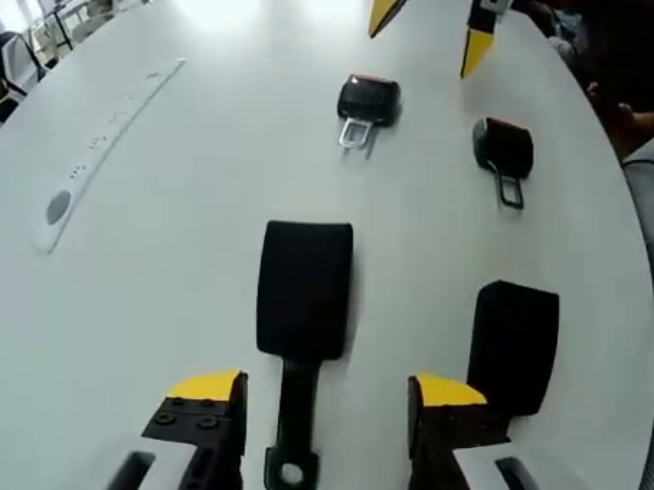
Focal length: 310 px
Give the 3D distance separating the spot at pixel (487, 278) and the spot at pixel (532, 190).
~96 millimetres.
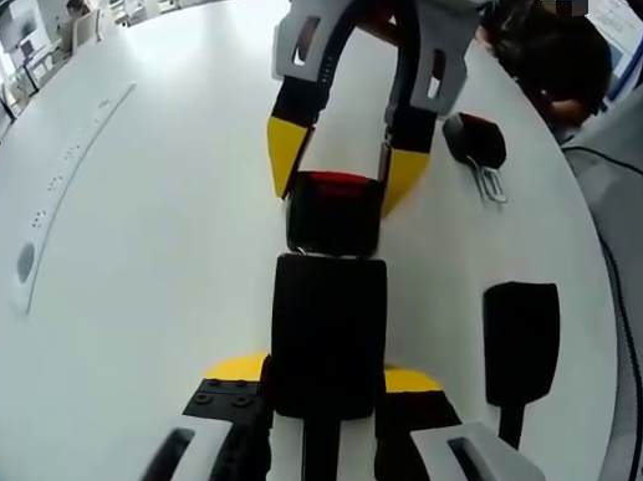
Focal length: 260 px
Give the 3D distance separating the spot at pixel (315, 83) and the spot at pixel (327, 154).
~72 millimetres.
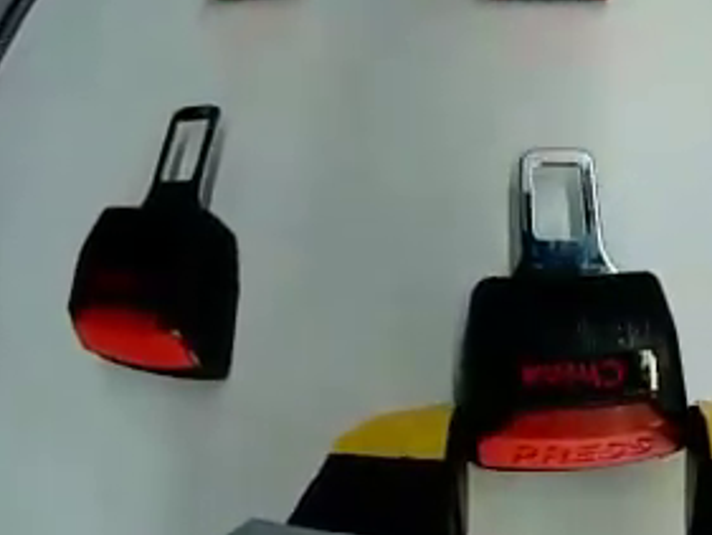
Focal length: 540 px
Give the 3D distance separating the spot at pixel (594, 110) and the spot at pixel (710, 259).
~61 millimetres.
